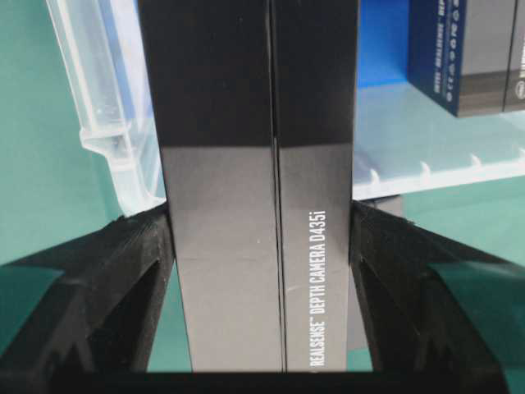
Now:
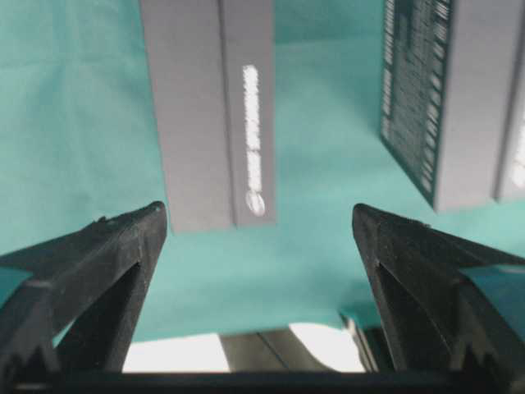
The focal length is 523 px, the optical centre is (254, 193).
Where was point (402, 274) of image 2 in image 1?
on the gripper
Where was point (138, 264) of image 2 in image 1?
on the gripper
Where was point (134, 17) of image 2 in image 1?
hidden
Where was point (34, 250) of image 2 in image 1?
on the gripper
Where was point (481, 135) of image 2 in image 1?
hidden
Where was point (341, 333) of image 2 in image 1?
out of view
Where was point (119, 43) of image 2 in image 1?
hidden
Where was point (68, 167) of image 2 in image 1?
hidden
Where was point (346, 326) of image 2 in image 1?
out of view
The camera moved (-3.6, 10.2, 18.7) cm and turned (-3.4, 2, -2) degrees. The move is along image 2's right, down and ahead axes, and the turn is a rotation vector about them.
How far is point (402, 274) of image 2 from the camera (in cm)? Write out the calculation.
In image 1: it moves with the camera, so can't triangulate
Depth by eye: about 12.4 cm
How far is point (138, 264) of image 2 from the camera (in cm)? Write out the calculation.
In image 1: it moves with the camera, so can't triangulate
Depth by eye: about 14.3 cm
